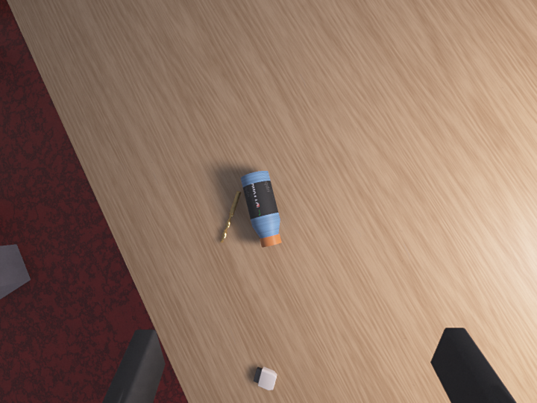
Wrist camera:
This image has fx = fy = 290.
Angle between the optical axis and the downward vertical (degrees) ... 14
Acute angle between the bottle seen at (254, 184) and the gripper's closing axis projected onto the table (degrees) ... 76
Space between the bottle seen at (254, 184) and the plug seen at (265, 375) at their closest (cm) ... 18
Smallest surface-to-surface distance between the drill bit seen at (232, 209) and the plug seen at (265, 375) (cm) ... 20
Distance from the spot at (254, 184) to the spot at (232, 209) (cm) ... 7
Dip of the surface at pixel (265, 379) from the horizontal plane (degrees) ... 0
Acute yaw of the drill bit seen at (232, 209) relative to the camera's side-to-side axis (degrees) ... 70
